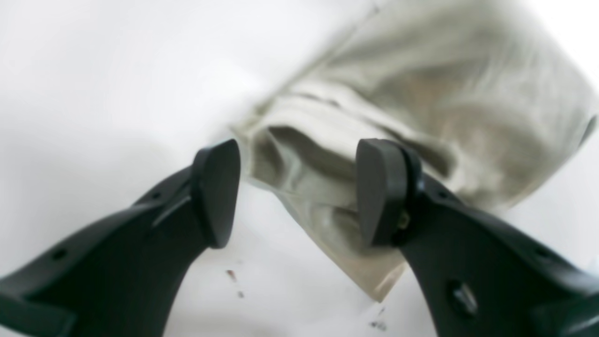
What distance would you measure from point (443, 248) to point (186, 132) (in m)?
0.20

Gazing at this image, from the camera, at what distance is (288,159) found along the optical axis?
19.4 cm

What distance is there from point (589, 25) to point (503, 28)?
0.11 m

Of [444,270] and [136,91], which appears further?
[136,91]

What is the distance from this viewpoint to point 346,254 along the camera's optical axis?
20.9 cm

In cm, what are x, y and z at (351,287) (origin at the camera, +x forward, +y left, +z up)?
(20.9, -3.8, -9.6)

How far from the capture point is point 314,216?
0.686 feet

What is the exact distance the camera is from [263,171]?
0.20 metres

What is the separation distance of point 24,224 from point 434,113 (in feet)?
1.09

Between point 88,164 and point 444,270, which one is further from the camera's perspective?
point 88,164

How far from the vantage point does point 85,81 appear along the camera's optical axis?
8.06 inches

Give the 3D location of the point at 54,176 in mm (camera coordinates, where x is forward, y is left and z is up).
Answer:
(195, 194, -4)

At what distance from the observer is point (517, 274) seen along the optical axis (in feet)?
0.17

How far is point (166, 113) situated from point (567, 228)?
0.38m

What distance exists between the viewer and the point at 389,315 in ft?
0.69

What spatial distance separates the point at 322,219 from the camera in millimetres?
209

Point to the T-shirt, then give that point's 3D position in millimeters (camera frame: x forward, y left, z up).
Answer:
(421, 93), at (206, -95, 63)
